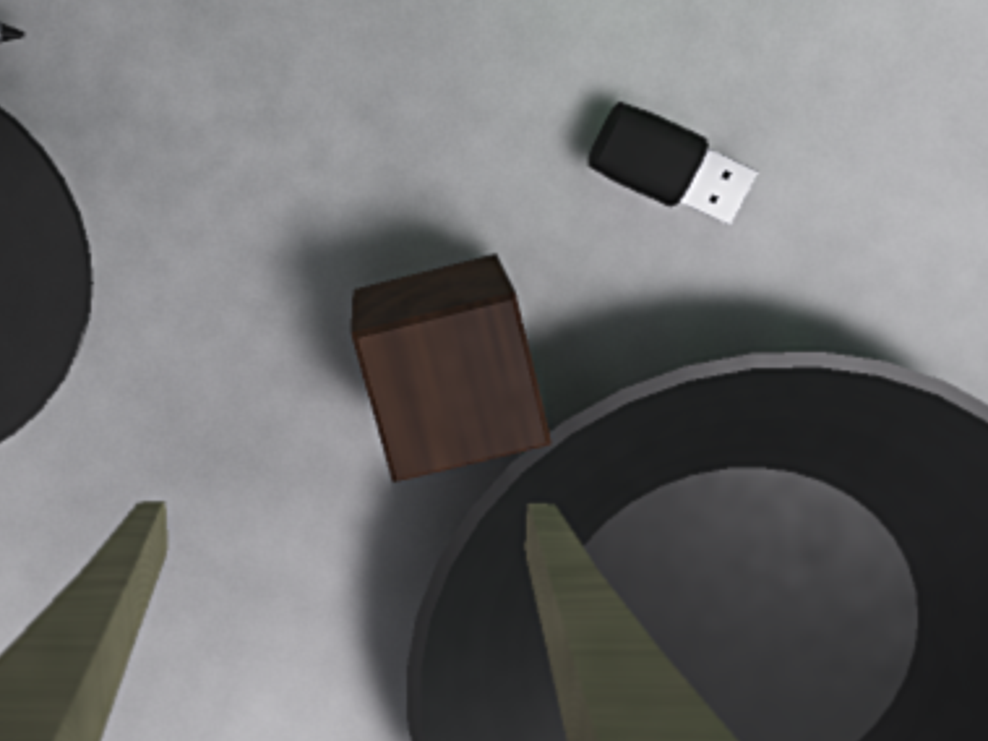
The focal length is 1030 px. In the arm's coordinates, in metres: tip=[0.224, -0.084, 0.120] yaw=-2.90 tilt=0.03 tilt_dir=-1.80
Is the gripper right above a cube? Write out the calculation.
Cube: pixel (447, 369)
Where the gripper would land: (355, 333)
Error right in the image ≈ 0.017 m
Error up in the image ≈ -0.006 m
Image right, in the arm's axes = (cos(yaw), sin(yaw)) = (cos(-2.90), sin(-2.90)) = (-0.971, -0.239)
Image up, in the arm's axes = (-sin(yaw), cos(yaw)) = (0.239, -0.971)
Move = error right × image right + error up × image up = 0.017 × (-0.971, -0.239) + (-0.006) × (0.239, -0.971) = (-0.018, 0.002) m
New position = tip + move = (0.224, -0.084) + (-0.018, 0.002) = (0.206, -0.082) m
Length of the move = √((-0.018)² + 0.002²) = 0.018 m
Lined up (within 0.02 m)? 0.018 < 0.02, so yes
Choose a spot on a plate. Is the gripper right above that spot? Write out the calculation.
Plate: pixel (801, 617)
Where the gripper would land: (355, 333)
Error right in the image ≈ 0.100 m
Error up in the image ≈ -0.076 m
Image right, in the arm's axes = (cos(yaw), sin(yaw)) = (cos(-2.90), sin(-2.90)) = (-0.971, -0.239)
Image up, in the arm's axes = (-sin(yaw), cos(yaw)) = (0.239, -0.971)
Move = error right × image right + error up × image up = 0.100 × (-0.971, -0.239) + (-0.076) × (0.239, -0.971) = (-0.115, 0.050) m
New position = tip + move = (0.224, -0.084) + (-0.115, 0.050) = (0.109, -0.034) m
Length of the move = √((-0.115)² + 0.050²) = 0.125 m
Lined up (within 0.02 m)? 0.125 ≥ 0.02, so no
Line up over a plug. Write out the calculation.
Plug: pixel (668, 163)
Where the gripper would land: (355, 333)
Error right in the image ≈ 0.062 m
Error up in the image ≈ 0.028 m
Image right, in the arm's axes = (cos(yaw), sin(yaw)) = (cos(-2.90), sin(-2.90)) = (-0.971, -0.239)
Image up, in the arm's axes = (-sin(yaw), cos(yaw)) = (0.239, -0.971)
Move = error right × image right + error up × image up = 0.062 × (-0.971, -0.239) + 0.028 × (0.239, -0.971) = (-0.054, -0.042) m
New position = tip + move = (0.224, -0.084) + (-0.054, -0.042) = (0.170, -0.126) m
Length of the move = √((-0.054)² + (-0.042)²) = 0.068 m
Lined up to begin with (within 0.02 m)? 0.068 ≥ 0.02, so no
